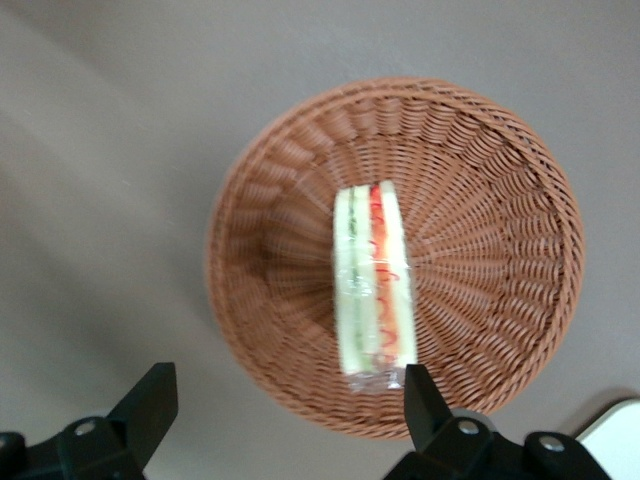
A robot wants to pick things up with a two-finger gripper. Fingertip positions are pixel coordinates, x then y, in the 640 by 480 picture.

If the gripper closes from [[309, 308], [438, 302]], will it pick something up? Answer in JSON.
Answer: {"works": true}

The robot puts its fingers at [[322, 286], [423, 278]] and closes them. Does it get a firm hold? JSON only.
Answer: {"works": true}

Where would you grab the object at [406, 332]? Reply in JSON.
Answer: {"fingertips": [[320, 289], [425, 282]]}

